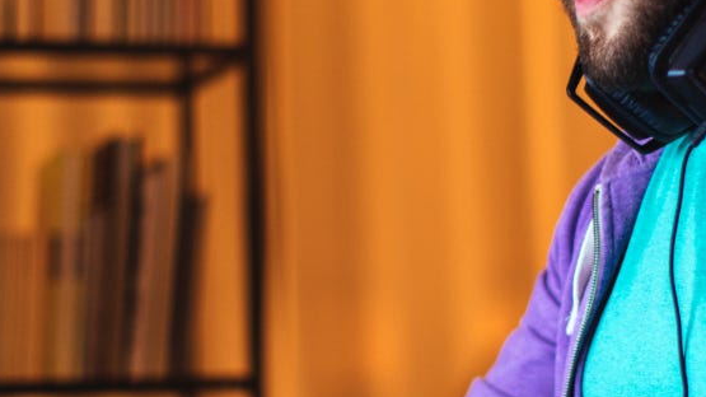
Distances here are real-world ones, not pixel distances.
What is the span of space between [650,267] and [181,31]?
1.50 meters

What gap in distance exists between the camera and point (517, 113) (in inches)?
125

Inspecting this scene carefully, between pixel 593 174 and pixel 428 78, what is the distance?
177 centimetres

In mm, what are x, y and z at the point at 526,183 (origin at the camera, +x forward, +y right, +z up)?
(3189, 362, 31)

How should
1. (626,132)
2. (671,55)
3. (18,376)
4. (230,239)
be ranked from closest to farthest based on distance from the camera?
(671,55), (626,132), (18,376), (230,239)

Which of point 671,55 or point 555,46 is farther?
point 555,46

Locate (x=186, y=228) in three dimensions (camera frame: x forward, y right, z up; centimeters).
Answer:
(253, -27, -5)

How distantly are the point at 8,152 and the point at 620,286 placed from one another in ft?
6.01

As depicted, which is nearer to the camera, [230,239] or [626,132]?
[626,132]

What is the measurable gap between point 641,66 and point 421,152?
192cm

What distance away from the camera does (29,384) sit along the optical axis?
2438mm

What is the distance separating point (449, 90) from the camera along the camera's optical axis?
315 centimetres

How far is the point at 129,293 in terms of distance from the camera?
252 cm

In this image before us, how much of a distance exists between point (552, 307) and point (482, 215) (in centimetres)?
179

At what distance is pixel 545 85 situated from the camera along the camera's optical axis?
321 cm

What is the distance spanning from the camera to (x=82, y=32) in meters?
2.57

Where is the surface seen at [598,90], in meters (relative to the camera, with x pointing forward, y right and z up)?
(1.25, 0.20, 0.09)

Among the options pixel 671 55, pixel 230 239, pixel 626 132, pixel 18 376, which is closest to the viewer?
pixel 671 55

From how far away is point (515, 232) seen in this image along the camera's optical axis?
317cm

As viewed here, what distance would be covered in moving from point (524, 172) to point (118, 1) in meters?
1.01

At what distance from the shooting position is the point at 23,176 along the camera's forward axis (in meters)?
2.87

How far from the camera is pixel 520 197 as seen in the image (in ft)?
10.4
